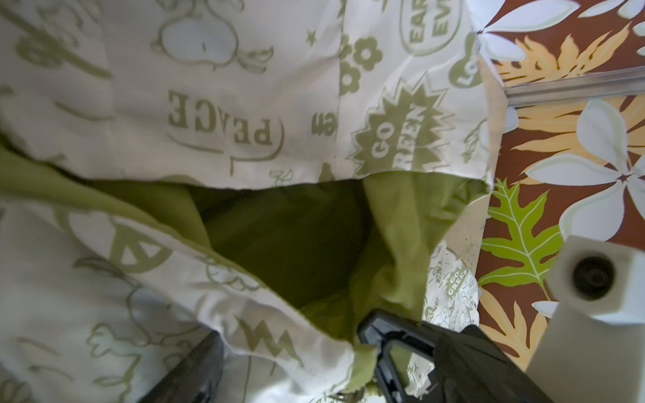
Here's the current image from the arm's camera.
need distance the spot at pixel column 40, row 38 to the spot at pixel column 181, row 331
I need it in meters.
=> Straight line: 0.095 m.
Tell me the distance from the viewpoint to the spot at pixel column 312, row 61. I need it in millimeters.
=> Close to 127 mm.
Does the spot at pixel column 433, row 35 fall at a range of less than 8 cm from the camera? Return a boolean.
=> False
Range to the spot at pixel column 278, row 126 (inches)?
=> 4.7 in, roughly.
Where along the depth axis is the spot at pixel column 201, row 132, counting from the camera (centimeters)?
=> The camera is 9.8 cm from the spot at pixel column 201, row 132.
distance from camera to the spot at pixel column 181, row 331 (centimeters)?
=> The camera is 9.6 cm from the spot at pixel column 181, row 331.
